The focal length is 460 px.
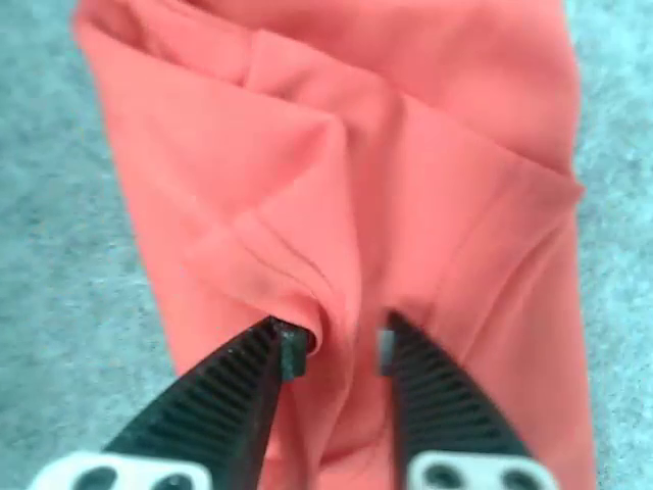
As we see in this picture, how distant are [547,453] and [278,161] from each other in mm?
131

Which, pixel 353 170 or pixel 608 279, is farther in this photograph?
pixel 608 279

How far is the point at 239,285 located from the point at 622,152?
12.1 centimetres

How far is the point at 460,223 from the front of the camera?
13.5cm

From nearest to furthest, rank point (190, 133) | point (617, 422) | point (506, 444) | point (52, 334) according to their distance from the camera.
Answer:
point (506, 444) < point (190, 133) < point (52, 334) < point (617, 422)

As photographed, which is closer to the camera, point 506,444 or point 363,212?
point 506,444

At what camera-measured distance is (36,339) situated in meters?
0.140

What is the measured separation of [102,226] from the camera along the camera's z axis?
0.132m

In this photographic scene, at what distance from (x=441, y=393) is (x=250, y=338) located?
0.048 m

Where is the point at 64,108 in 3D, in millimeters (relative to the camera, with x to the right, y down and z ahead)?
(-72, -36, 121)

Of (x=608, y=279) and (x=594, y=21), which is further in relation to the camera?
(x=608, y=279)

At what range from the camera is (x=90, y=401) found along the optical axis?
0.148 metres

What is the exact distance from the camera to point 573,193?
0.132 metres

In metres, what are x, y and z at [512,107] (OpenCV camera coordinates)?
(0.047, -0.037, 0.124)

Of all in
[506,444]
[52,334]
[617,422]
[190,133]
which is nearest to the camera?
[506,444]

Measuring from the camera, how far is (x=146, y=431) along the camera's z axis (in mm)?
82

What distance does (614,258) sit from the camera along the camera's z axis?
0.150m

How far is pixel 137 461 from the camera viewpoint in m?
0.072

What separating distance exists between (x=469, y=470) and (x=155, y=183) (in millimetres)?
99

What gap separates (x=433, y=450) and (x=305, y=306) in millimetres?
59

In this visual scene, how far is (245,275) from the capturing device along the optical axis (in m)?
0.130

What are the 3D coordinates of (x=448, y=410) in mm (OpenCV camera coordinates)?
(22, 33, 91)
